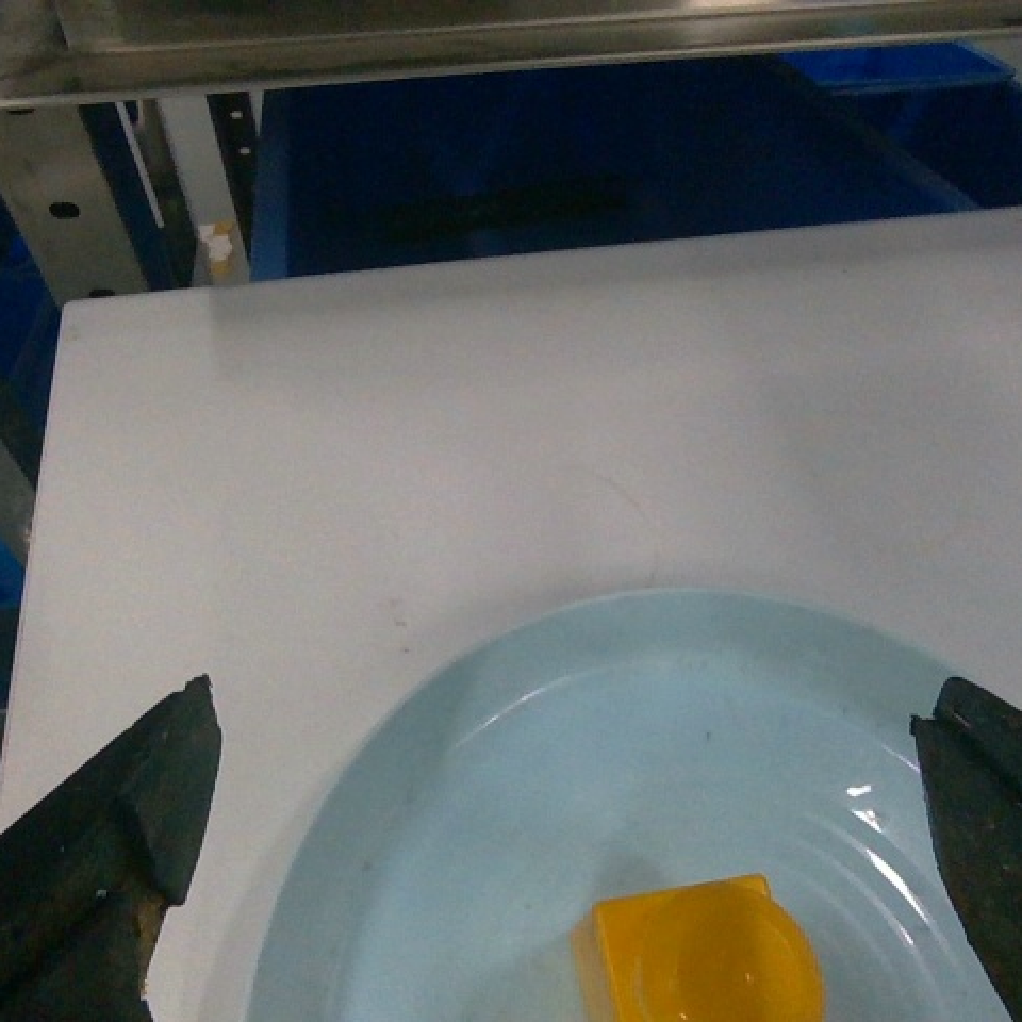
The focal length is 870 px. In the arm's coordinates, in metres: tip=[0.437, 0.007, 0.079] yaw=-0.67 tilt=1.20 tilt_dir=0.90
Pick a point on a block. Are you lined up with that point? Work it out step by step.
Block: at (703, 961)
Going straight down, the gripper lands at: (535, 930)
Offset right in the image ≈ 0.022 m
Offset up in the image ≈ -0.017 m
Image right, in the arm's axes = (cos(yaw), sin(yaw)) = (cos(-0.67), sin(-0.67)) = (0.784, -0.621)
Image up, in the arm's axes = (-sin(yaw), cos(yaw)) = (0.621, 0.784)
Move = offset right · image right + offset up · image up = 0.022 · (0.784, -0.621) + (-0.017) · (0.621, 0.784) = (0.007, -0.027) m
New position = tip + move = (0.437, 0.007) + (0.007, -0.027) = (0.444, -0.020) m
Distance to move = √(0.007² + (-0.027)²) = 0.028 m
Lined up (within 0.02 m)? 0.028 ≥ 0.02, so no
